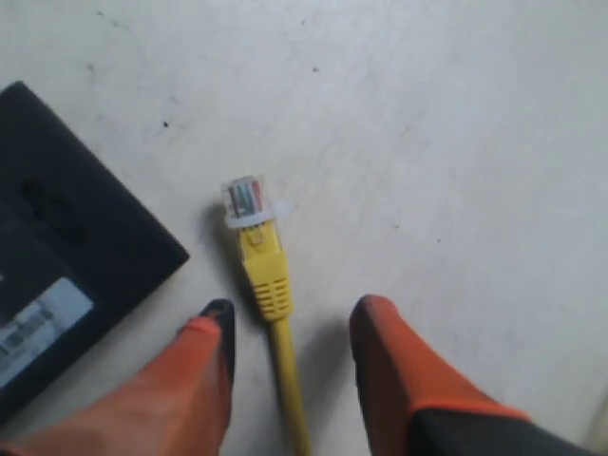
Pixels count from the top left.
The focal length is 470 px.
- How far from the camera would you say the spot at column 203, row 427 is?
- The depth is 3.4 in.
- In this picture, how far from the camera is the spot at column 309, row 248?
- Looks like 5.5 in.
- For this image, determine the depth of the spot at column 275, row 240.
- About 4.9 in from the camera.
